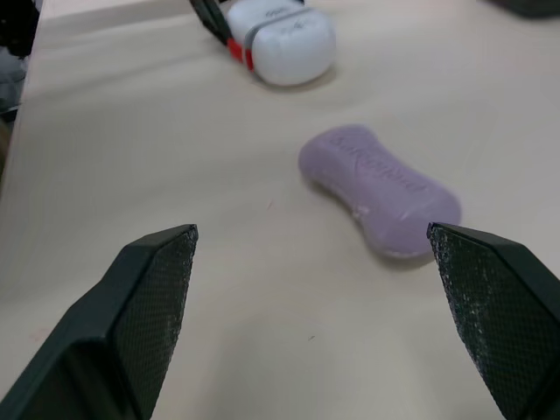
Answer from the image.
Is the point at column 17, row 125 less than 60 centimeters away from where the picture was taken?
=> Yes.
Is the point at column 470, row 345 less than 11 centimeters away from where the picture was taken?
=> Yes.
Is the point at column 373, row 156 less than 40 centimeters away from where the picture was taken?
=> Yes.
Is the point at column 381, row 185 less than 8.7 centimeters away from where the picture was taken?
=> No.
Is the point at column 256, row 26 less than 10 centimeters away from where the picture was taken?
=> No.
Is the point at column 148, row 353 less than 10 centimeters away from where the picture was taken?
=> Yes.
